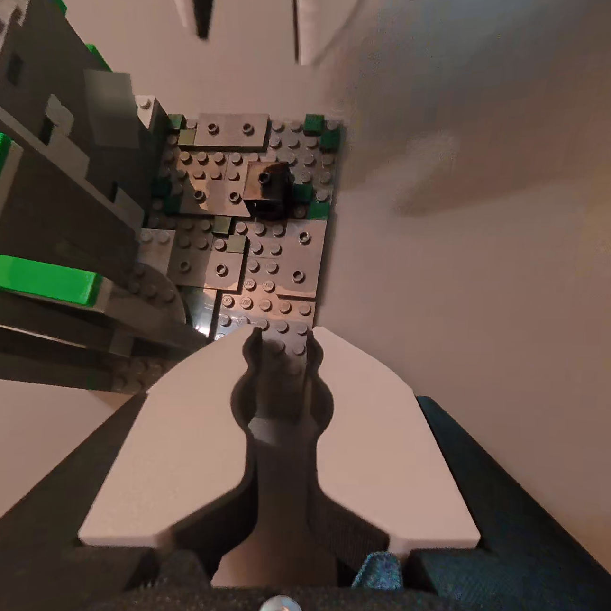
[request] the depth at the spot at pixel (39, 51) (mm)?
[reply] around 120 mm
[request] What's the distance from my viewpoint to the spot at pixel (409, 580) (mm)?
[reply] around 58 mm
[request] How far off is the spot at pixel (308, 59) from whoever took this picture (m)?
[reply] around 0.114 m
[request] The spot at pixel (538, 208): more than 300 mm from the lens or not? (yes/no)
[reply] no
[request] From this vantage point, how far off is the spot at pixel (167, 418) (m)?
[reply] around 0.082 m
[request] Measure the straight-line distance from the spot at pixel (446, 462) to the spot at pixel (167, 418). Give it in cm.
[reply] around 6.0 cm
